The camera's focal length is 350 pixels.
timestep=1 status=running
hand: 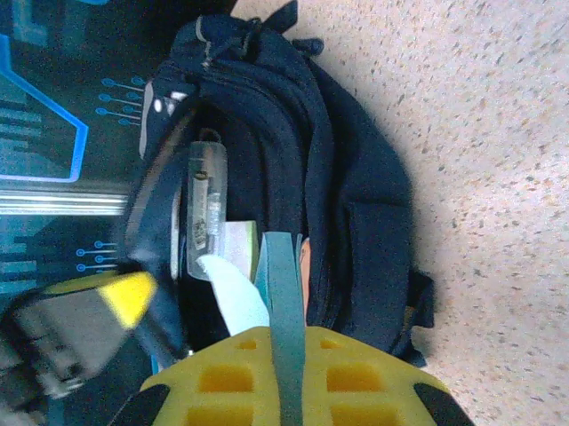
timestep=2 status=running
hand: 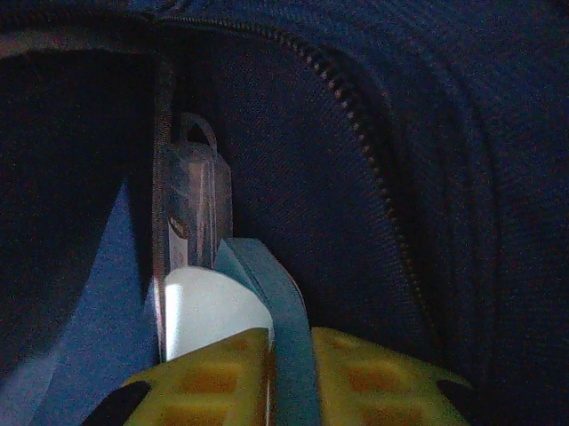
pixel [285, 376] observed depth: 77 millimetres
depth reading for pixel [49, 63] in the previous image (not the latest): 488 millimetres
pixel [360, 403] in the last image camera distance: 57 millimetres
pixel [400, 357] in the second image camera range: 71 millimetres
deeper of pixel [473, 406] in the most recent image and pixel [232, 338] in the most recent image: pixel [232, 338] in the most recent image
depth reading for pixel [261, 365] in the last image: 71 millimetres
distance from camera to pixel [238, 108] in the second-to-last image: 264 millimetres
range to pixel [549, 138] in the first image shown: 174 millimetres
